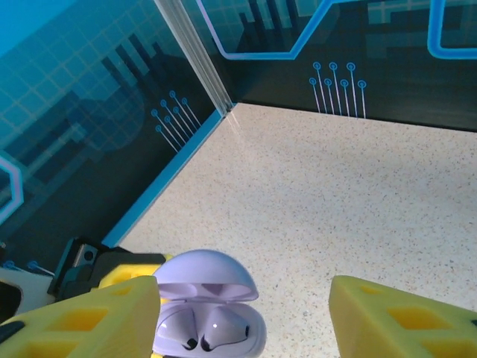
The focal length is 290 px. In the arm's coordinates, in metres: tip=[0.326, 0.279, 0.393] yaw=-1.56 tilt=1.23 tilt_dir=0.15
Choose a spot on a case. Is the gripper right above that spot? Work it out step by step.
Case: at (205, 310)
Going straight down, the gripper lands at: (271, 318)
Offset right in the picture ≈ -0.024 m
Offset up in the picture ≈ 0.003 m
Picture right, in the arm's axes = (cos(yaw), sin(yaw)) = (cos(-1.56), sin(-1.56)) = (0.011, -1.000)
Picture up, in the arm's axes = (-sin(yaw), cos(yaw)) = (1.000, 0.011)
Move = offset right × picture right + offset up × picture up = -0.024 × (0.011, -1.000) + 0.003 × (1.000, 0.011) = (0.003, 0.024) m
New position = tip + move = (0.326, 0.279) + (0.003, 0.024) = (0.329, 0.303) m
Distance to move = √(0.003² + 0.024²) = 0.024 m
Lined up (within 0.02 m)? 0.024 ≥ 0.02, so no
